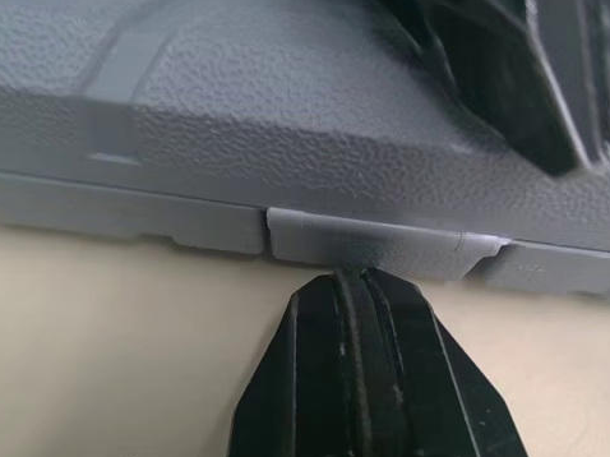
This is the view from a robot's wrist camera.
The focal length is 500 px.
the camera and the grey latch at 366,243 less than 0.05 m apart? Reply YES or NO. Answer: NO
Is the point at 400,203 less than 0.1 m from the camera? Reply YES or NO. Answer: YES
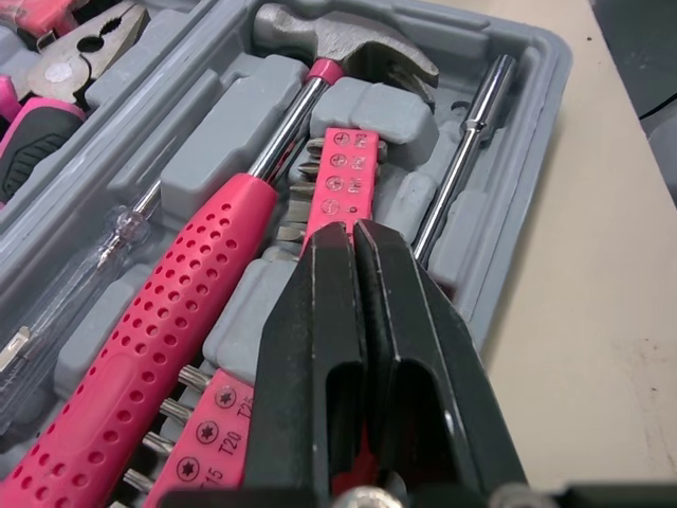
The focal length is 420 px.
the camera and the pink bit holder at 345,176 less than 0.08 m apart? Reply YES or NO. Answer: NO
Is the steel extension bar at 467,159 less than 0.3 m from the camera? Reply YES or NO. Answer: YES
